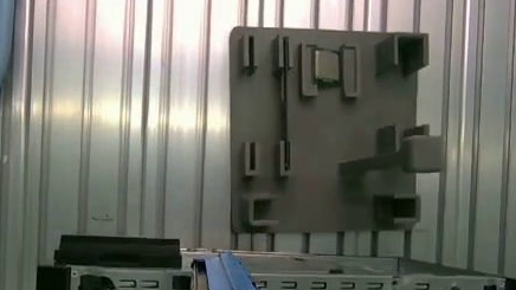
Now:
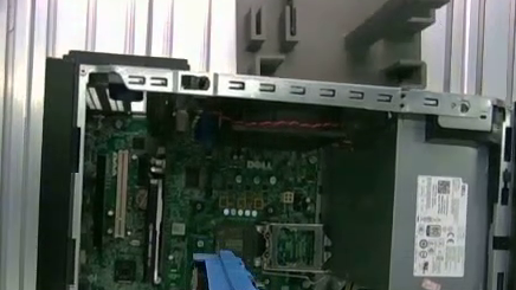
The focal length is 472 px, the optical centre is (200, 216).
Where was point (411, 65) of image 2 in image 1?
[405, 198]
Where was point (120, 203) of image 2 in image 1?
out of view
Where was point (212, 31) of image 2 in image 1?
[206, 160]
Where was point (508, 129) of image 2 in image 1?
out of view
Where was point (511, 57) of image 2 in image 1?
[505, 175]
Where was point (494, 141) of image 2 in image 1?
out of view
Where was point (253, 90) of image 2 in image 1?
hidden
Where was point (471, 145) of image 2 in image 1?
out of view
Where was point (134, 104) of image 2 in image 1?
hidden
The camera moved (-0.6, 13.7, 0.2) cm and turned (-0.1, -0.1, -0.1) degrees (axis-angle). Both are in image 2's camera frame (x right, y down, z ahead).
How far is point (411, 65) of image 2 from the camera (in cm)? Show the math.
In image 1: (405, 198)
Lens distortion: small
With the camera's turn undone = (405, 198) rotated by (0.1, 0.1, 0.1) degrees = (406, 198)
Parallax in y = 198 − 65 = 133 px
Pixels from centre = 198 − 216 = -18 px
Depth = (focal length × move down − pixels from centre × move ahead) / parallax = (472 × 13.7 − (-18) × 0.2) / 133 = (6466.4 − (-3.6)) / 133 = 6470 / 133 = 48.6 cm
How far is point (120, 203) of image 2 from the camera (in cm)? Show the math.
In image 1: out of view, so can't triangulate
Estimated depth ≈ 46.5 cm
